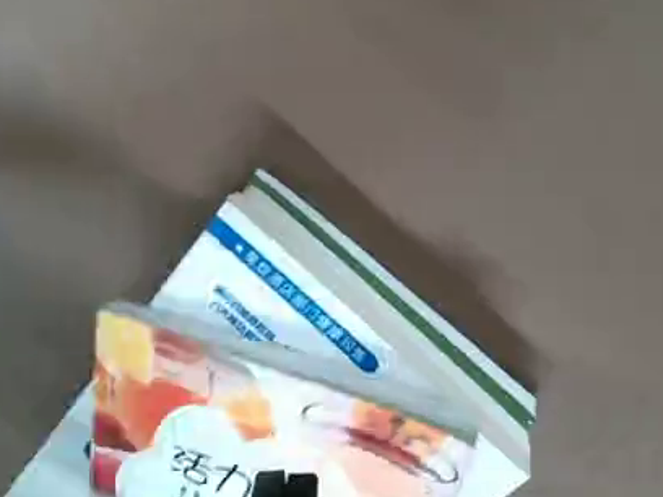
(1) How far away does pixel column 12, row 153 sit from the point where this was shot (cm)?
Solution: Approximately 33.4 cm.
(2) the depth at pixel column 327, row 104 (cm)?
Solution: Approximately 28.5 cm.
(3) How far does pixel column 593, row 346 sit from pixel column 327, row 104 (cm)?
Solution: Approximately 16.2 cm.
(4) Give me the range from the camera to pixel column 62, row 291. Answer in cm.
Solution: Approximately 34.7 cm.
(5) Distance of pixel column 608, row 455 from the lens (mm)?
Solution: Approximately 291 mm.
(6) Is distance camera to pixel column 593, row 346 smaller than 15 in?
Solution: Yes.
